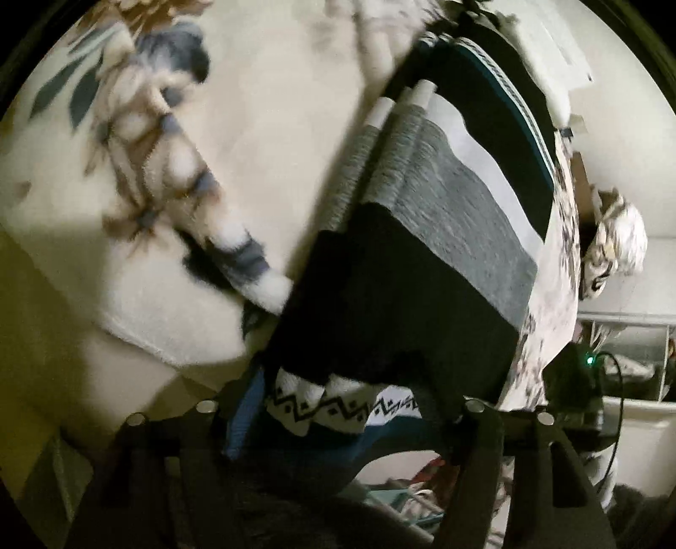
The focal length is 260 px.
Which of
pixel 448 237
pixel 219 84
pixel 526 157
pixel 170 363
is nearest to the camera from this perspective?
pixel 219 84

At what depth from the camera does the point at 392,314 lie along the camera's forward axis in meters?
0.111

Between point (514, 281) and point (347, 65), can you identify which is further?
point (514, 281)

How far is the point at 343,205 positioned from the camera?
4.31 inches

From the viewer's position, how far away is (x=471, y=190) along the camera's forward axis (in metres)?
0.135

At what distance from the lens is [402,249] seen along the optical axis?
11.2cm

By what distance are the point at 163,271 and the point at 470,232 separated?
0.527 ft

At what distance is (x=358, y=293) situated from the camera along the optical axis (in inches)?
4.05

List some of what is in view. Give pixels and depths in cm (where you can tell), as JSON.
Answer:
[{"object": "small knit garment", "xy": [444, 237], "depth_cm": 12.6}, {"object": "fleece blanket", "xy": [262, 127], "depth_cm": 9.4}, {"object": "green light", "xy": [589, 361]}]

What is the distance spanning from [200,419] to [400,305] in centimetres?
9.3

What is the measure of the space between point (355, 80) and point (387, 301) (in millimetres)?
126

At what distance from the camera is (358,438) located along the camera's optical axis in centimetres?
9.9

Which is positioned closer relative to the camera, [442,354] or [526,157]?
[442,354]

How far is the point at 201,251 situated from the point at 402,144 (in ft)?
0.337

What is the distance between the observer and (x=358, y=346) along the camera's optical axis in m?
0.103

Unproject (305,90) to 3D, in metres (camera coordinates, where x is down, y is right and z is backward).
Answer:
(-0.098, -0.017, -0.101)

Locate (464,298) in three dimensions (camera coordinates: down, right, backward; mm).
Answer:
(7, 75, -141)

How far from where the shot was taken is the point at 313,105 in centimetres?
10.5
